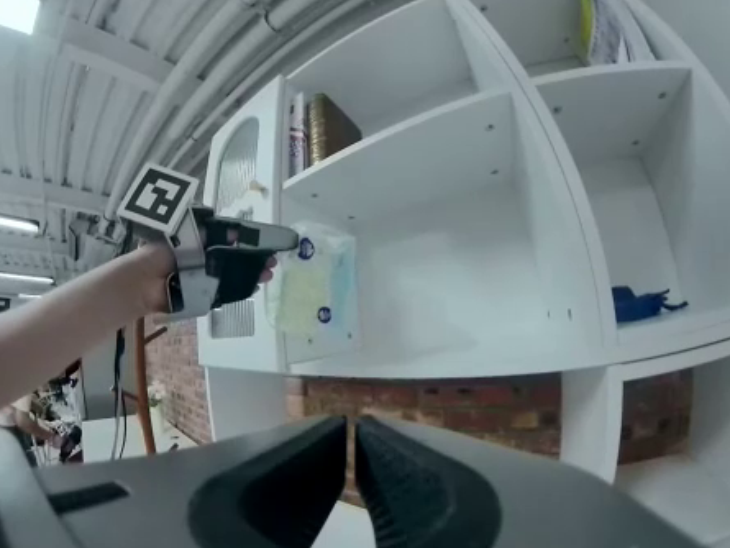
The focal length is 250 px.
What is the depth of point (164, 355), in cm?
153.9
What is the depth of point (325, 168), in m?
0.375
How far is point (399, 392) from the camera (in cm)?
59.1
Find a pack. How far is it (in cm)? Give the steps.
Pixel: (317, 284)
Edge pixels: (310, 222), (310, 335)
Apparent size = 335 - 222 = 113 px
Real size ~ 15.0 cm
Distance from the camera = focal length * real size / apparent size = 250 * 15.0 / 113 = 33.2 cm
